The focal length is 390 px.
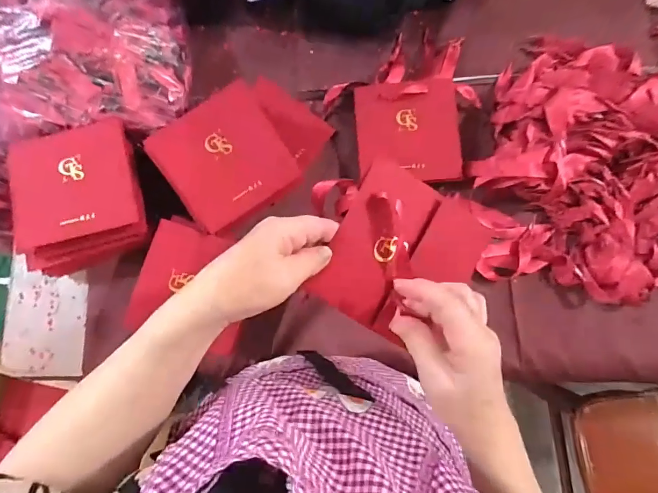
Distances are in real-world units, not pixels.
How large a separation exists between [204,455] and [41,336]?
458 mm

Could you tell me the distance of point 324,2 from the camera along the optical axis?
61.2cm

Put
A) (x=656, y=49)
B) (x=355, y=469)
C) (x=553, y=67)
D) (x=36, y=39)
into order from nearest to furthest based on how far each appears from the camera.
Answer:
(x=355, y=469) → (x=36, y=39) → (x=553, y=67) → (x=656, y=49)

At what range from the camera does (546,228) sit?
21.66 inches

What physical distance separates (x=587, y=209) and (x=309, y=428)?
47.6 cm

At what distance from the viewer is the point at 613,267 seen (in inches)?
19.93

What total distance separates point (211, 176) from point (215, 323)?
267 millimetres

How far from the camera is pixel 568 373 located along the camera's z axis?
53.2cm

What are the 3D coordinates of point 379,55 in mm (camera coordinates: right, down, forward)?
(80, -303, 616)

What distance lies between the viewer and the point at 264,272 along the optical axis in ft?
0.917

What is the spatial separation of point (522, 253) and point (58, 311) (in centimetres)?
66.0

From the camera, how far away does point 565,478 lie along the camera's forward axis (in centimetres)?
97.0

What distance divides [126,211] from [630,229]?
0.658m

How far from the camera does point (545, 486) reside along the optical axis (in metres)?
1.198

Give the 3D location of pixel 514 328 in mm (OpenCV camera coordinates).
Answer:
(257, 114, 539)

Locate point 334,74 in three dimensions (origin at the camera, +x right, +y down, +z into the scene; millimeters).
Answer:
(9, -266, 604)

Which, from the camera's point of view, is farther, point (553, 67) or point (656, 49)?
point (656, 49)

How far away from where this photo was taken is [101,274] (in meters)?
0.557

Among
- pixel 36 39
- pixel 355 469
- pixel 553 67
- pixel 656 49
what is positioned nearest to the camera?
pixel 355 469

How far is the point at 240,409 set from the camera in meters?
0.260

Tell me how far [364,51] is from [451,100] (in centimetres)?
16.9

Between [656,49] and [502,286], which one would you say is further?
[656,49]

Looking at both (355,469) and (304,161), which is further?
(304,161)
